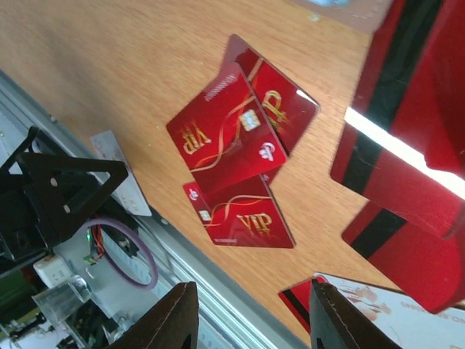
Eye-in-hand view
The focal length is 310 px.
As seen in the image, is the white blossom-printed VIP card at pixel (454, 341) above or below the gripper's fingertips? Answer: Below.
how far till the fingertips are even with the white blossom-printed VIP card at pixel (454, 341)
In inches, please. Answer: 1.0 in.
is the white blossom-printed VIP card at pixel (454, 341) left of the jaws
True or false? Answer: False.
